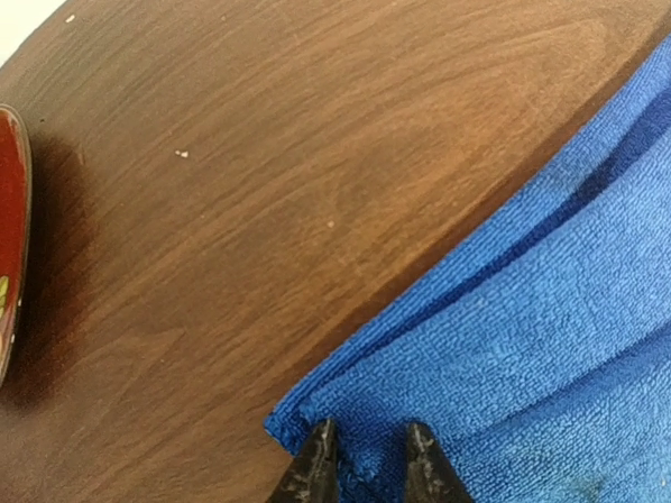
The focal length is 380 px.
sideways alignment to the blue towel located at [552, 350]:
5 centimetres right
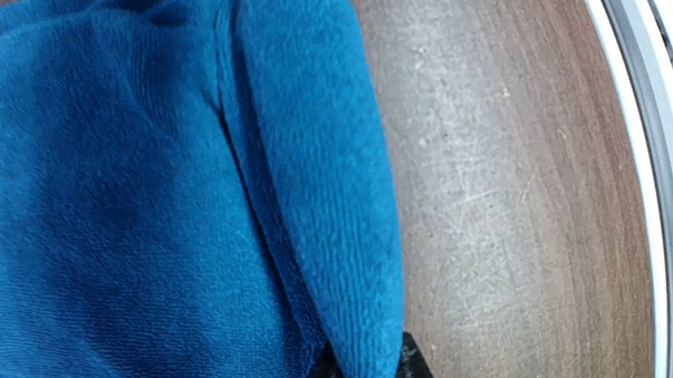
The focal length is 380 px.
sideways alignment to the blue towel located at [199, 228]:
5 centimetres left
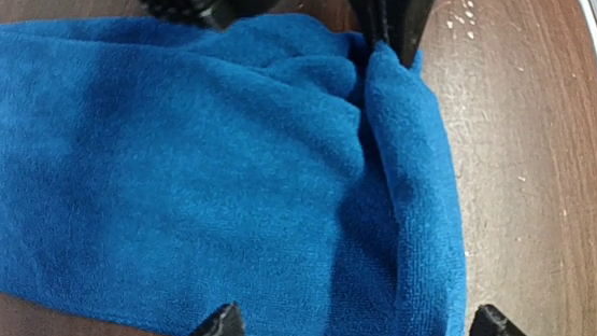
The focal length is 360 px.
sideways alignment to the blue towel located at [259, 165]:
4 centimetres left
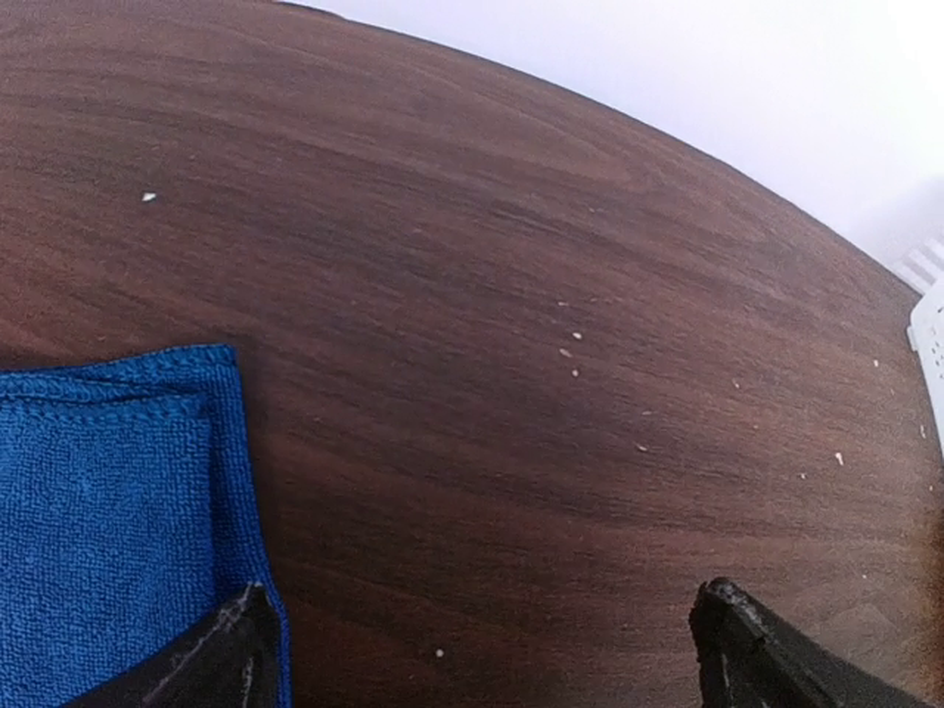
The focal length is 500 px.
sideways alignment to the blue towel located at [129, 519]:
8 centimetres left
